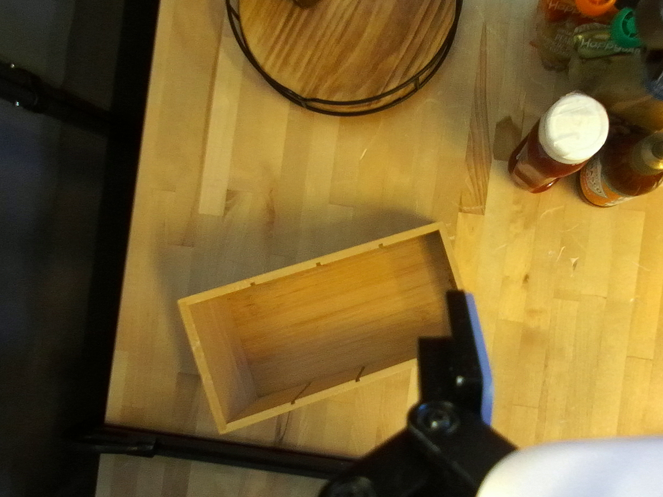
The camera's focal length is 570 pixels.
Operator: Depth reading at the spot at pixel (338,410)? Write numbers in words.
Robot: Twenty-four inches
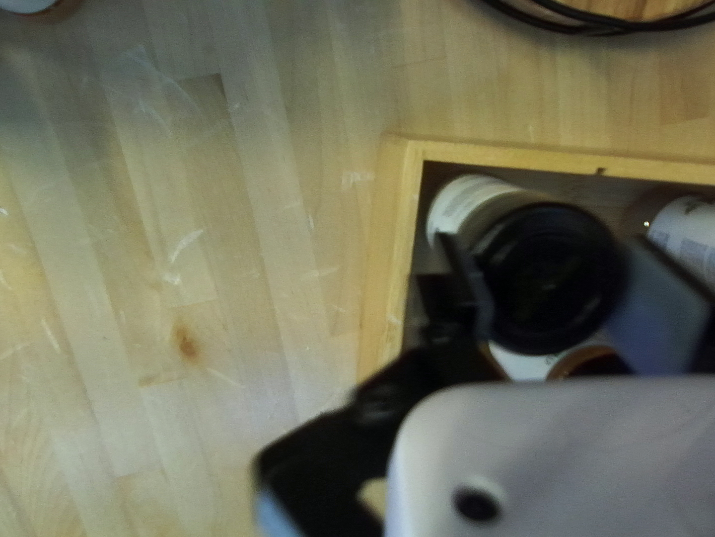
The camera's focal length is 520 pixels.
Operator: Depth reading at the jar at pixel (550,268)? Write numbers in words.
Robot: Six inches
